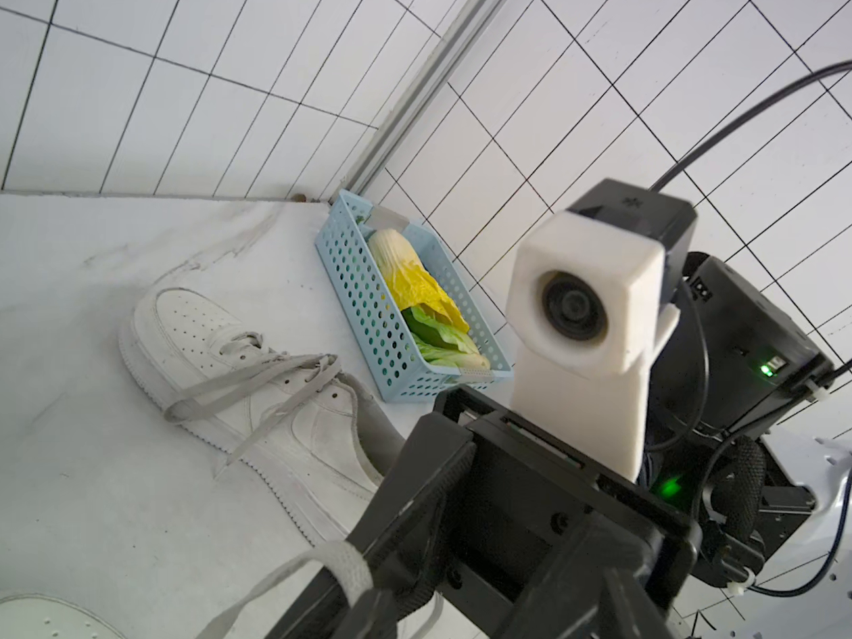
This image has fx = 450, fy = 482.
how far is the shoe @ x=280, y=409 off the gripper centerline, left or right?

left: 14.0 centimetres

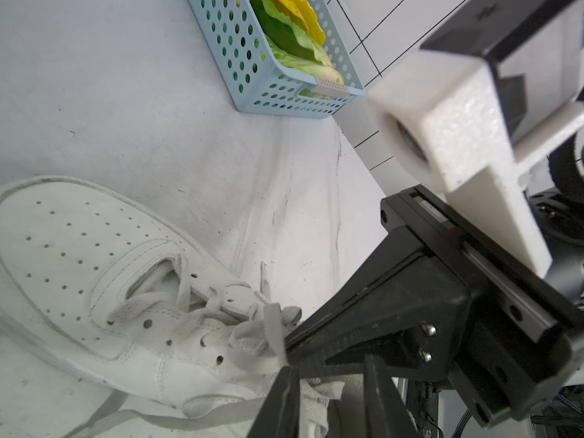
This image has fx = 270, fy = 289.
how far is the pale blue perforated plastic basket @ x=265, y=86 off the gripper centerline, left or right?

left: 5.5 centimetres

